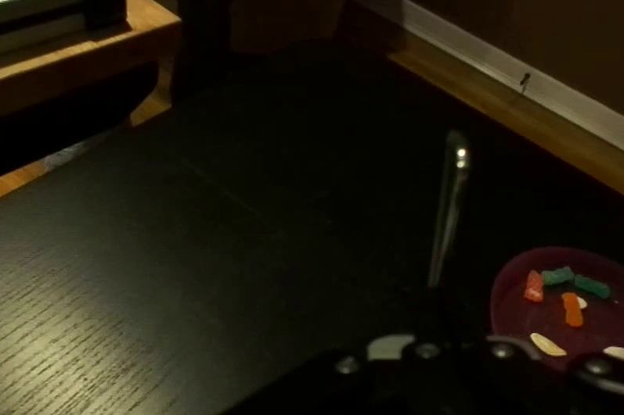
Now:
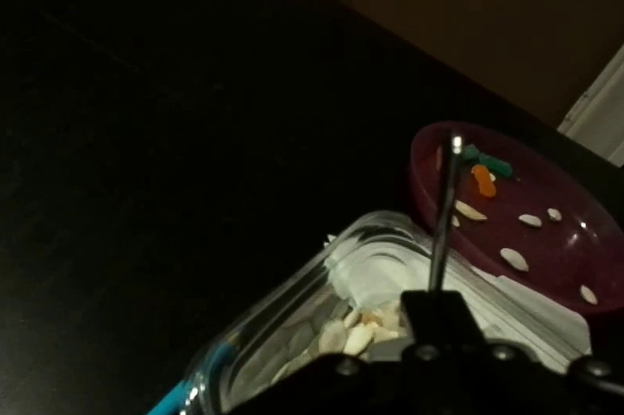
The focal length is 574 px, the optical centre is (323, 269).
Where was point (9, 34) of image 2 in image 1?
[167, 196]
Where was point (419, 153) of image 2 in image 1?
[504, 286]
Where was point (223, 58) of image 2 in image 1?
[336, 191]
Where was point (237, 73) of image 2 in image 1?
[346, 206]
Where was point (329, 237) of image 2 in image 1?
hidden
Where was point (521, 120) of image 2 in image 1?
out of view
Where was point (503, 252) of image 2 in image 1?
hidden
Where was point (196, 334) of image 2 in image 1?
out of view
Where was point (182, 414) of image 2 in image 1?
out of view
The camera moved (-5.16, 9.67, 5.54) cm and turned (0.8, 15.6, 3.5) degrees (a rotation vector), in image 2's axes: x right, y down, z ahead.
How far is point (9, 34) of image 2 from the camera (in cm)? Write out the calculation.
Same point in image 1: (167, 196)
Lens distortion: small
With the camera's turn undone = (167, 196) rotated by (-0.8, -15.6, -3.5) degrees = (-23, 212)
Disparity in y = 212 - 34 = 178 px
Pixels from centre = 212 - 269 = -57 px
Depth = (focal length * move down - pixels from centre * move ahead) / disparity = (574 * 9.67 - (-57) * 5.54) / 178 = (5550.58 - (-315.78)) / 178 = 5866.36 / 178 = 33.0 cm
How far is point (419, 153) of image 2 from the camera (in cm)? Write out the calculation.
Same point in image 1: (504, 286)
Lens distortion: small
With the camera's turn undone = (504, 286) rotated by (-0.8, -15.6, -3.5) degrees = (343, 287)
Disparity in y = 287 - 153 = 134 px
Pixels from centre = 287 - 269 = 18 px
Depth = (focal length * move down - pixels from centre * move ahead) / disparity = (574 * 9.67 - 18 * 5.54) / 134 = (5550.58 - 99.72) / 134 = 5450.86 / 134 = 40.7 cm
